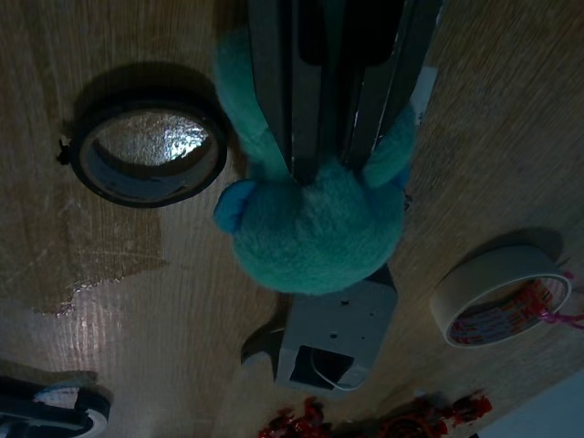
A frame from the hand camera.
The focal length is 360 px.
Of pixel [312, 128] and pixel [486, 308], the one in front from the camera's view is pixel [312, 128].
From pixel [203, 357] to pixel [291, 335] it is 12 cm.
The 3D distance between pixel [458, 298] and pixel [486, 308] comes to 8 cm.
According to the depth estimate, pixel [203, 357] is 28 cm from the camera.
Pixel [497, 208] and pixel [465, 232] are 2 cm apart.
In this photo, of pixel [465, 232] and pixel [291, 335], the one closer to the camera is pixel [291, 335].
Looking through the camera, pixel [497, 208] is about 21 cm away.
